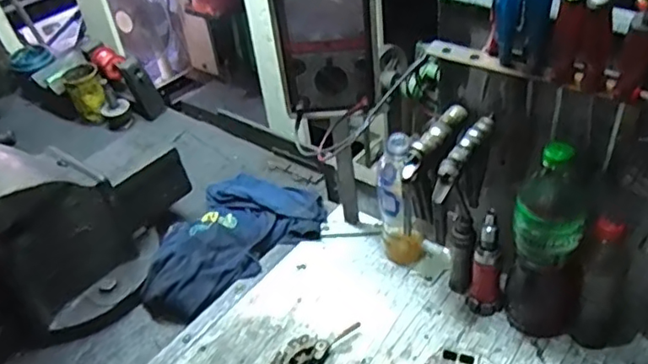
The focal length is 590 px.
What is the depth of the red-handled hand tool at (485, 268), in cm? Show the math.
Opposite edges: (489, 209), (489, 315)
Actual size across the view ≈ 13.3 cm
Size in pixels = 315 − 209 = 106 px
Depth = focal length × actual size / size in pixels = 590 × 13.3 / 106 = 74.0 cm
